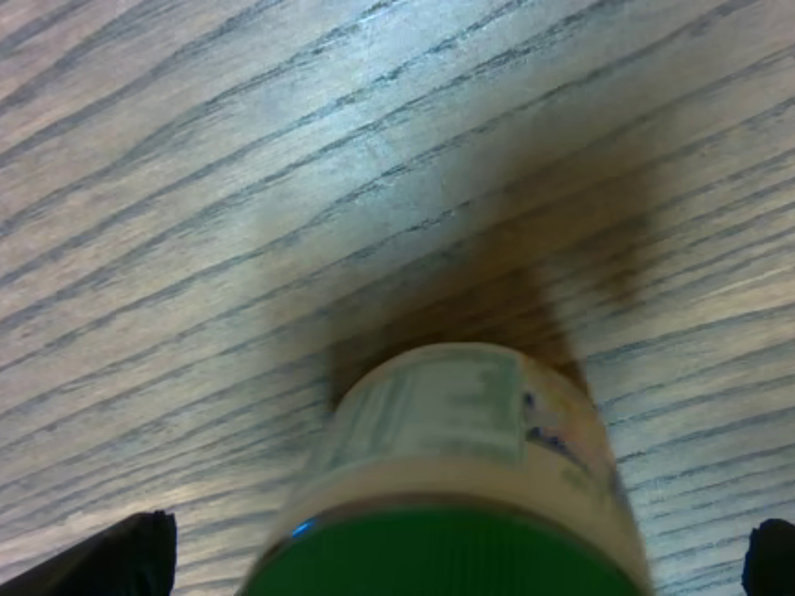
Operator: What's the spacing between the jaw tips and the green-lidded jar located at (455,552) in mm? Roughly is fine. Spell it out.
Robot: Twenty-four millimetres
